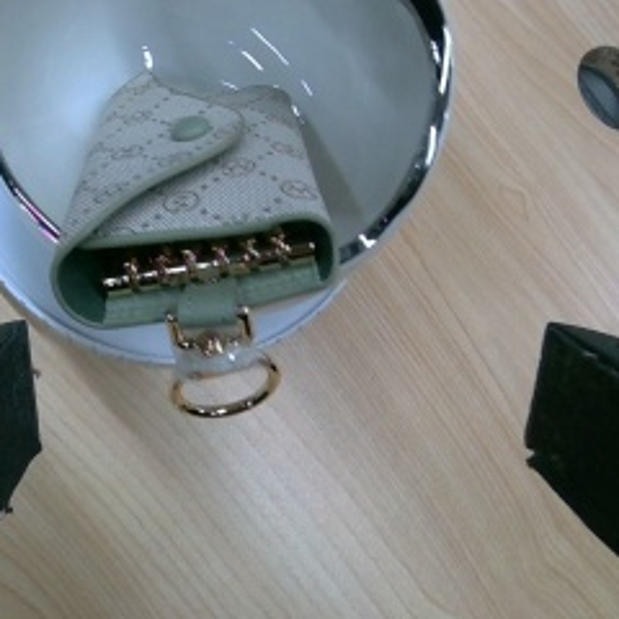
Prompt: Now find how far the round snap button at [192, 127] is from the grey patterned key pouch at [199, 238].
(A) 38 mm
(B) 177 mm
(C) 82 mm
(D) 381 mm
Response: (A) 38 mm

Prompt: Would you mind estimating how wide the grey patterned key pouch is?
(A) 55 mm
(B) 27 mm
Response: (A) 55 mm

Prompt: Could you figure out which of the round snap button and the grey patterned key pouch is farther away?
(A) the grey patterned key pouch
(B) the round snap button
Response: (B) the round snap button

